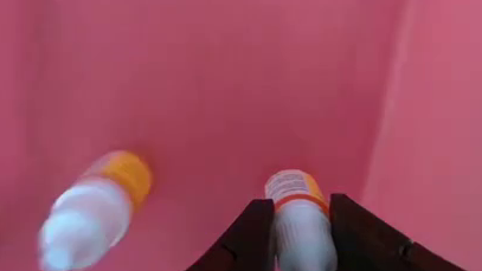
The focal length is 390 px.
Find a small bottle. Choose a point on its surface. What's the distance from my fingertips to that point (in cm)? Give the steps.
Where the fingertips would meet: at (298, 208), depth ~ 10.9 cm
Small bottle: at (87, 224), depth ~ 8.2 cm
Ahead = object depth - fingertip depth = 8.2 - 10.9 = -2.7 cm
Right of the fingertips ~ -4.8 cm
Down from the fingertips ~ -0.1 cm
Straight-line distance = sqrt(ahead**2 + right**2 + down**2) = sqrt((-2.7)**2 + (-4.8)**2 + (-0.1)**2) = 5.5 cm
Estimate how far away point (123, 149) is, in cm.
12.6
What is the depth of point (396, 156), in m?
0.136
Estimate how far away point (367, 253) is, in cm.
7.1
